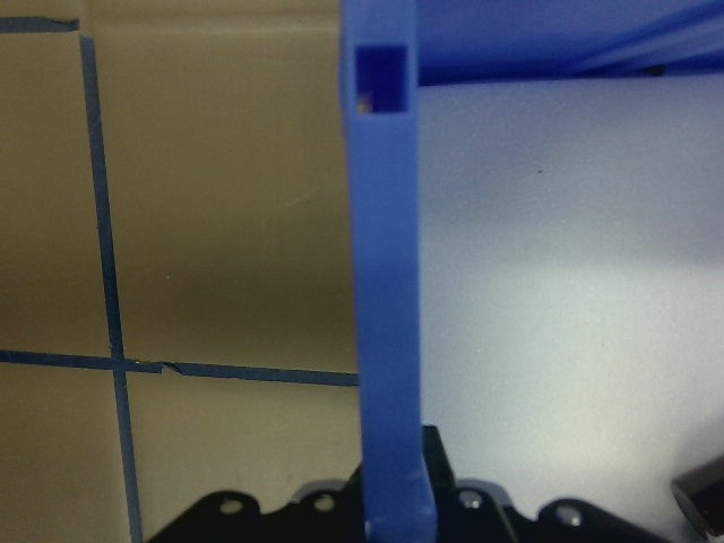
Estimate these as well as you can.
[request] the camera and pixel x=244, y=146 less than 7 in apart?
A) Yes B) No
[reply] B)
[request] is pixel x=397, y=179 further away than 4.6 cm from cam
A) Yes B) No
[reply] A)
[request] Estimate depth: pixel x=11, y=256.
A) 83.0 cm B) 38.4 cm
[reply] B)
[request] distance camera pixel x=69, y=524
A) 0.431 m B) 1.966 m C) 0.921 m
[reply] A)
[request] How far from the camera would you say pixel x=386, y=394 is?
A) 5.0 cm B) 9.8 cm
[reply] B)
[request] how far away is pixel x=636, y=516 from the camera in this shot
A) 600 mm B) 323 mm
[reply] B)
